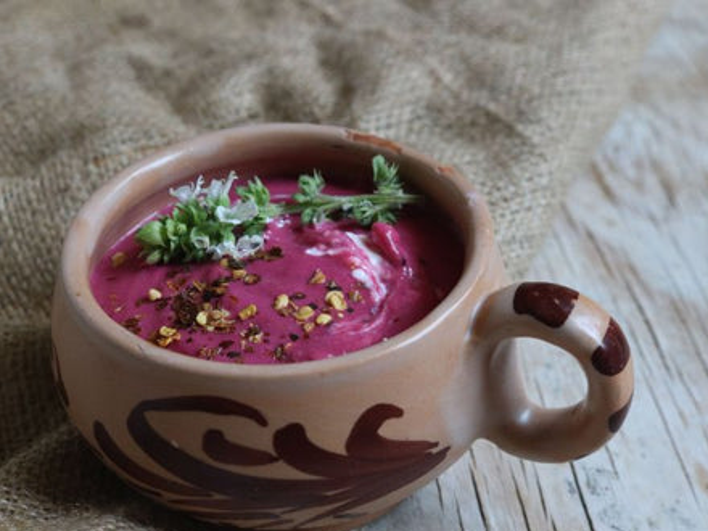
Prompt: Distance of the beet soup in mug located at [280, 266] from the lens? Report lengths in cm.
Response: about 40.3 centimetres

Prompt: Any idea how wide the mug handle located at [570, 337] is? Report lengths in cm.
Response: about 3.6 centimetres

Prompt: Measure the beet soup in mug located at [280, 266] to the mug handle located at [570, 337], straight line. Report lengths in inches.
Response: about 3.0 inches

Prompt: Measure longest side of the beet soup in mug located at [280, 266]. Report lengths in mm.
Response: about 94 millimetres

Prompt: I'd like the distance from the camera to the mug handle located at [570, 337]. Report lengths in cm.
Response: about 37.6 centimetres

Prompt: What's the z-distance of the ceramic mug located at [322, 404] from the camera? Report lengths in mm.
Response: about 368 millimetres

